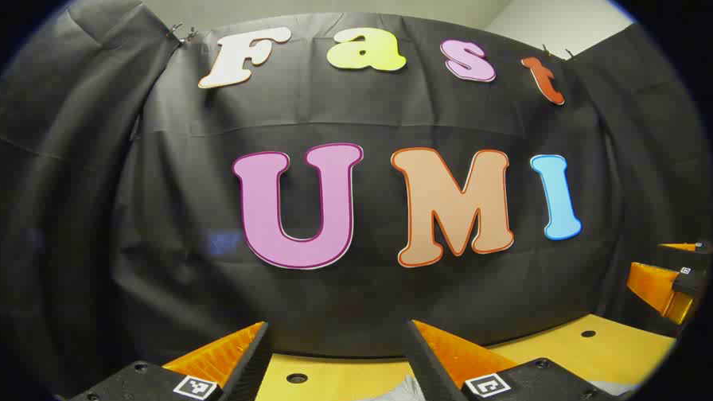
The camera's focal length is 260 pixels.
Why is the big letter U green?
It isn't green; it's purple.
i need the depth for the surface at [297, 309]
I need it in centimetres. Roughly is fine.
56cm
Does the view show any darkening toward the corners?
Yes, the corners are dark.
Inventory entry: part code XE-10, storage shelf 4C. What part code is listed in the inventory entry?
The listed part code is XE-10.
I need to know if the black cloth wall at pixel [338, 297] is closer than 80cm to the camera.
Yes
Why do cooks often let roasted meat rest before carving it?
Resting helps the meat keep more of its juices when it is cut.
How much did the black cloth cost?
Can't tell from the photo.
